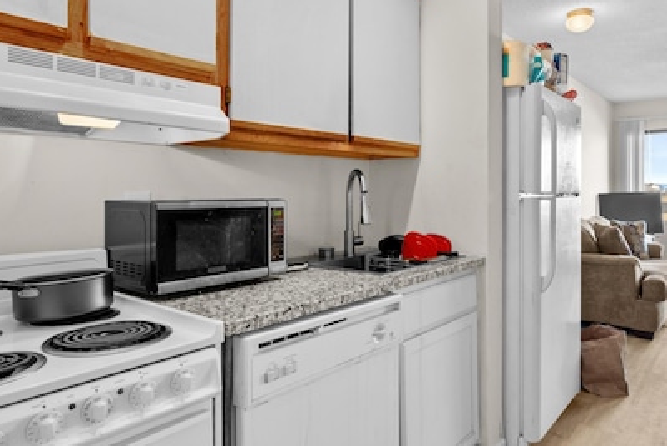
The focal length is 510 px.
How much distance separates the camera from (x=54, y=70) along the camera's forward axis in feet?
4.24

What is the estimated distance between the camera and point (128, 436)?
1108 mm

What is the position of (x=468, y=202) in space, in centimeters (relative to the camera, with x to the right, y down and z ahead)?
(63, -10, 233)

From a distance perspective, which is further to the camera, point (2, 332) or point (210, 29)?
point (210, 29)

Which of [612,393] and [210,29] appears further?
[612,393]

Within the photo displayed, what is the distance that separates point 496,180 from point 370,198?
2.25ft

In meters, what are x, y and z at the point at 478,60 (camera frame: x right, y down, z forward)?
(0.67, -0.75, 2.27)

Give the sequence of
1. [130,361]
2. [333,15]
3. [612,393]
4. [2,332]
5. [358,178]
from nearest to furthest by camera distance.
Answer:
[130,361] → [2,332] → [333,15] → [358,178] → [612,393]

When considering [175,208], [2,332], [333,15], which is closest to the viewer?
[2,332]

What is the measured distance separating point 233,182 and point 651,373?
3054 millimetres

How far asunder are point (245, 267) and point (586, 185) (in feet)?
18.3

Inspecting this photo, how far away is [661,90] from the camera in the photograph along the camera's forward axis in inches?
237

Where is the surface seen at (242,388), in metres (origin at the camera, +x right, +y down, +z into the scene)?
(-0.22, 0.41, 1.34)

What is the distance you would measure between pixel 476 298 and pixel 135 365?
63.4 inches

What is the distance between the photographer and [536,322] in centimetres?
239

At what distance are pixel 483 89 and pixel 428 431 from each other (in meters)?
1.48

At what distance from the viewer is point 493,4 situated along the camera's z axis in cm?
228

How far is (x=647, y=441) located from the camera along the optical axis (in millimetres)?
2450

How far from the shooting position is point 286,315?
56.9 inches

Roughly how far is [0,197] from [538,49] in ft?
7.89

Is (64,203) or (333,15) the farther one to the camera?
(333,15)

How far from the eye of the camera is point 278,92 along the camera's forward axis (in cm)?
185

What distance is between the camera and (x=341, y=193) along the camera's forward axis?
2.59 meters
